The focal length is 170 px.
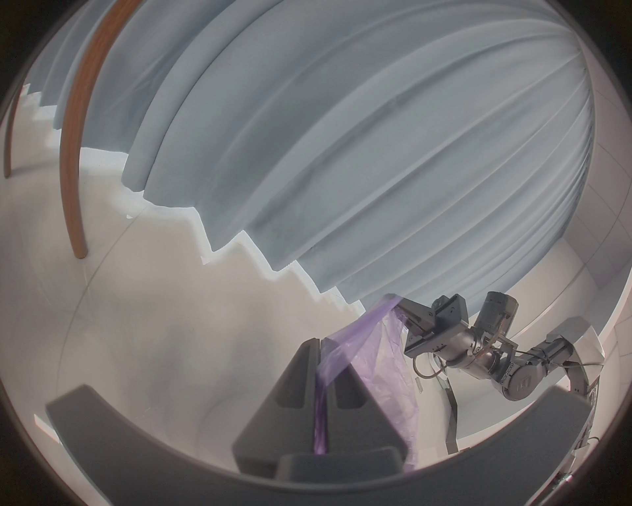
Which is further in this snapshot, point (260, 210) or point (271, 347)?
point (260, 210)

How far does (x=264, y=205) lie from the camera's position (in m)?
0.42

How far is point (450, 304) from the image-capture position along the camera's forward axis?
0.17 m

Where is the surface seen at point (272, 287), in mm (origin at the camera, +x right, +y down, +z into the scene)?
(-124, 97, 479)

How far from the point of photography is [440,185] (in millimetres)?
398

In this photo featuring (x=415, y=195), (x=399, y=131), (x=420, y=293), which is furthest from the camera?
(x=420, y=293)

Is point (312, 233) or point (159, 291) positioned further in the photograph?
point (312, 233)

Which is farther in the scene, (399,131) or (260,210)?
(260,210)

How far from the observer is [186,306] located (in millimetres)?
263

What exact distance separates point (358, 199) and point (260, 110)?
27.2 centimetres

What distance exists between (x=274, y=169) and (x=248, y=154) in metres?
0.09

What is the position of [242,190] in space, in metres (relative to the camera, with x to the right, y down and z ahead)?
(-0.138, -0.120, 0.299)

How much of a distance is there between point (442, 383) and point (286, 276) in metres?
2.21

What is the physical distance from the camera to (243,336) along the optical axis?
322 mm

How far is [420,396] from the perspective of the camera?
787mm

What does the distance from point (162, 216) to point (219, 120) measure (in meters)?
0.25

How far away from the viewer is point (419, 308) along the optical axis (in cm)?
19.0

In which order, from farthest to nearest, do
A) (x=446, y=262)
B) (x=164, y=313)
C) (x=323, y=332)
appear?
(x=446, y=262), (x=323, y=332), (x=164, y=313)

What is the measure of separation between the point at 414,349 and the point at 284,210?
38.9cm

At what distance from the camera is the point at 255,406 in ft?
0.79

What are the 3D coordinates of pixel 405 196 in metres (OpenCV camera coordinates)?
(0.258, -0.163, 0.440)

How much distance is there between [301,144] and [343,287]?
57.3cm

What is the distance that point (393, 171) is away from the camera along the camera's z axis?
12.70 inches
